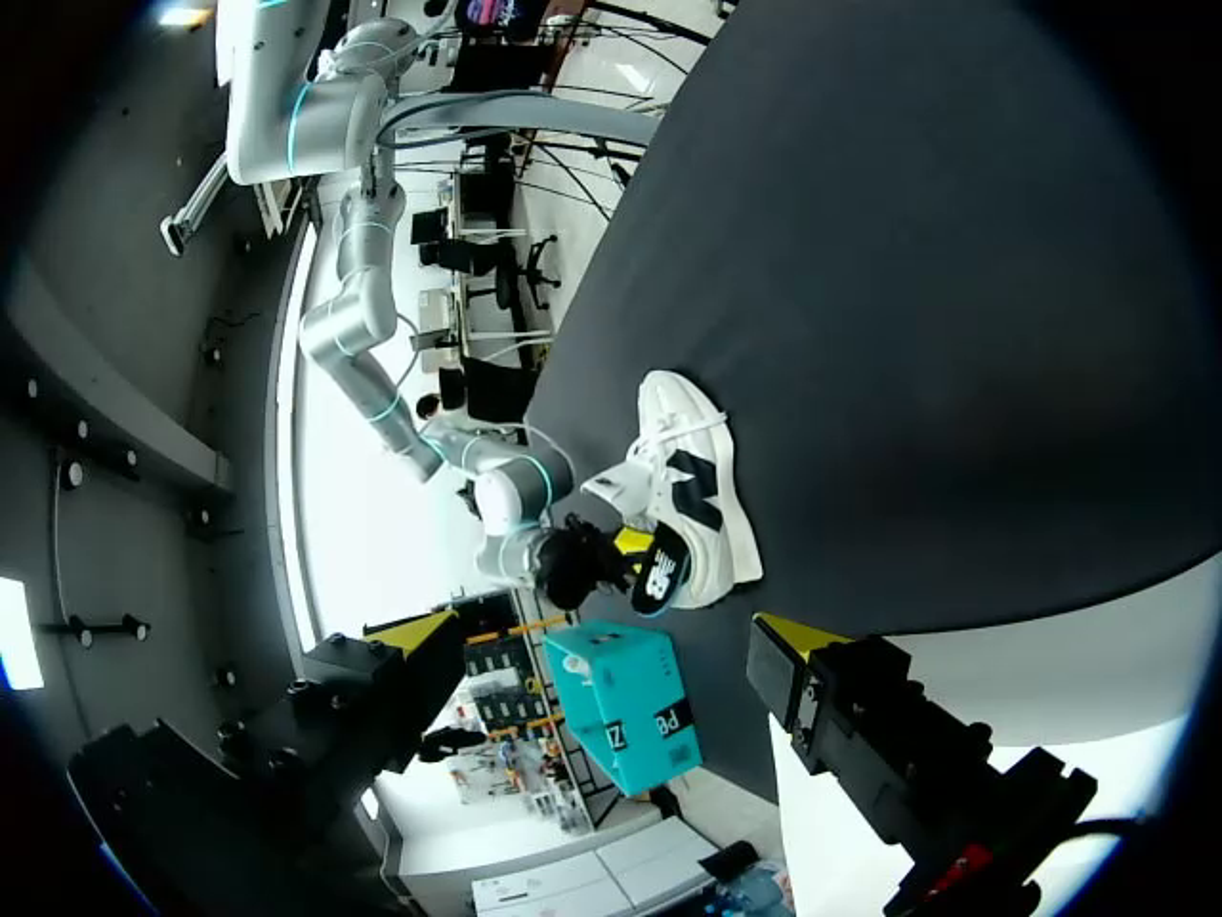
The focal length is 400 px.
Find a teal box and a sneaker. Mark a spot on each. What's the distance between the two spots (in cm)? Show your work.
Teal box: at (625, 705), depth ≈ 58.7 cm
Sneaker: at (673, 478), depth ≈ 43.4 cm
Difference across the image ≈ 38.4 cm
Depth difference = 58.7 − 43.4 = 15.3 cm
Straight-line distance = √(difference across the image² + depth difference²) = √(38.4² + 15.3²) = 41.3 cm
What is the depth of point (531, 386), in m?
2.67
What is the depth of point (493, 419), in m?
2.48
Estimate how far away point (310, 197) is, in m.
3.00
